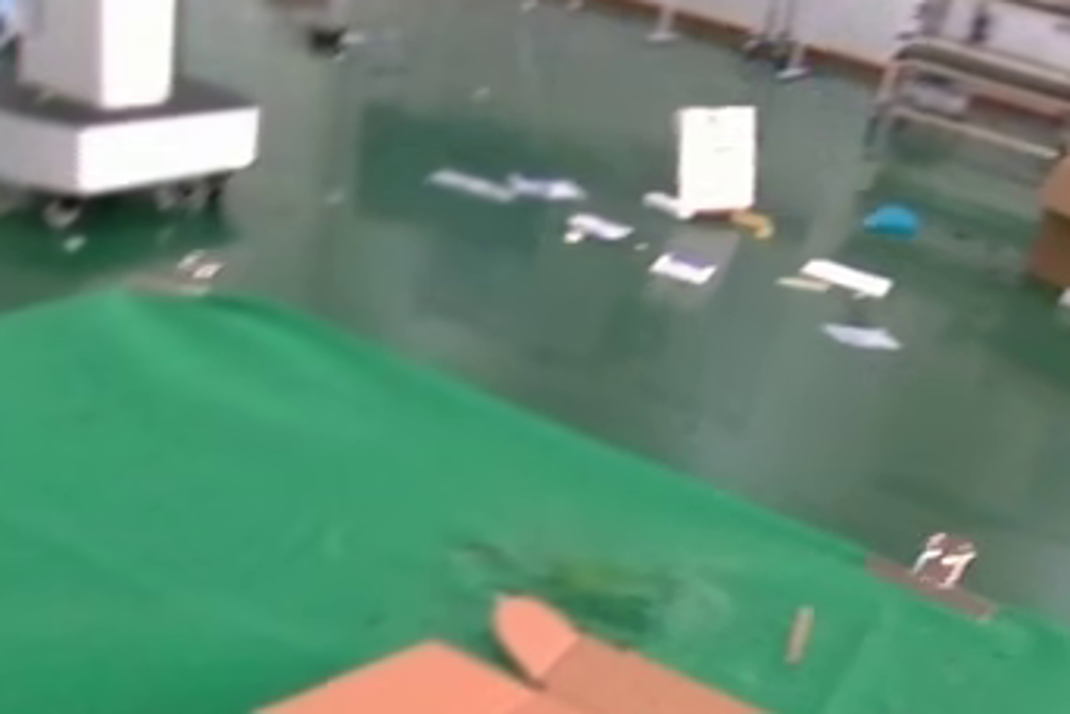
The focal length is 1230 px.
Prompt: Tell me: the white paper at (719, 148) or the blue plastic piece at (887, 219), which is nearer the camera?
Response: The white paper

